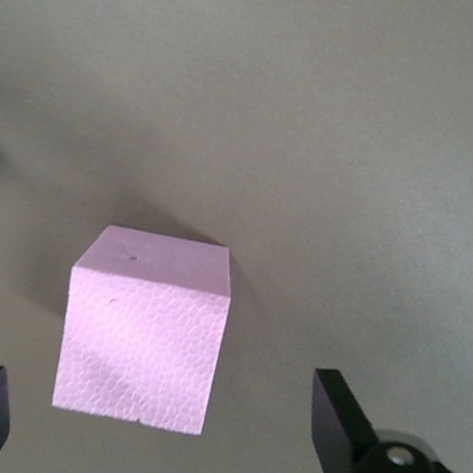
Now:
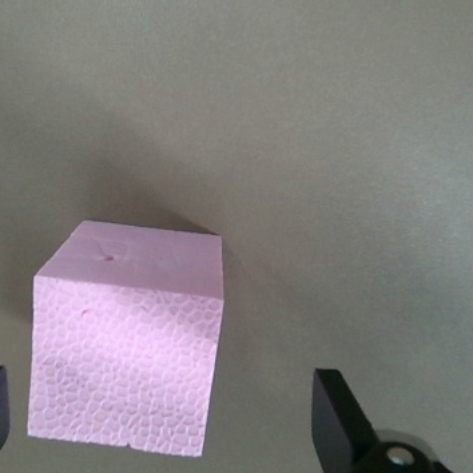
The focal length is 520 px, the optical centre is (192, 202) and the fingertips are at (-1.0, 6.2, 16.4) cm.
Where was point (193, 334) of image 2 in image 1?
[202, 326]
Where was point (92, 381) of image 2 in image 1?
[113, 361]
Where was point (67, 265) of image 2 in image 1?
[98, 260]
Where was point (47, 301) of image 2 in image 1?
[81, 288]
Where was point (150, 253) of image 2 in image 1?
[167, 256]
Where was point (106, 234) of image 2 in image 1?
[129, 238]
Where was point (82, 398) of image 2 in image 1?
[102, 375]
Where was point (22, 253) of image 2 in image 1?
[51, 251]
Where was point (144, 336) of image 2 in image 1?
[161, 324]
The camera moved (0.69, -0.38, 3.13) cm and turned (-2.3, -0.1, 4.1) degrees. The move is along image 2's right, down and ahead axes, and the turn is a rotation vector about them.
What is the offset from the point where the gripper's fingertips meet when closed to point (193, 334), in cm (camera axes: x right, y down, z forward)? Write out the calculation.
Match in image 1: (202, 326)
Lens distortion: small
With the camera's turn undone = (202, 326) rotated by (2.3, 0.1, -4.1) degrees = (211, 303)
Shift in y = 303 - 334 = -31 px
Pixels from centre = 303 - 202 = 101 px
Depth = (focal length * move down - pixels from centre * move ahead) / shift = (520 * (-0.38) - 101 * 3.13) / (-31) = (-197.6 - 316.13) / (-31) = -513.73 / (-31) = 16.6 cm
Right of the camera = (x - centre x) * depth / focal length = (193 - 192) * 16.6 / 520 = 0.0 cm
Down from the camera = (y - centre y) * depth / focal length = (334 - 202) * 16.6 / 520 = 4.2 cm
From the fingertips = (right, down, depth) - fingertips = (0.0, 4.2, 16.6) - (-1.0, 6.2, 16.4) = (1.0, -2.0, 0.2) cm
Would closing now pinch that exact spot? no
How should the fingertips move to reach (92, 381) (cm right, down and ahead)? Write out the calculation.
Match in image 1: (113, 361)
Lens distortion: small
With the camera's turn undone = (113, 361) rotated by (2.3, 0.1, -4.1) degrees = (126, 344)
Shift in y = 344 - 381 = -37 px
Pixels from centre = 344 - 202 = 142 px
Depth = (focal length * move down - pixels from centre * move ahead) / shift = (520 * (-0.38) - 142 * 3.13) / (-37) = (-197.6 - 444.46) / (-37) = -642.06 / (-37) = 17.4 cm
Right of the camera = (x - centre x) * depth / focal length = (92 - 192) * 17.4 / 520 = -3.3 cm
Down from the camera = (y - centre y) * depth / focal length = (381 - 202) * 17.4 / 520 = 6.0 cm
From the fingertips = (right, down, depth) - fingertips = (-3.3, 6.0, 17.4) - (-1.0, 6.2, 16.4) = (-2.3, -0.2, 1.0) cm
Would closing now pinch that exact spot? maybe
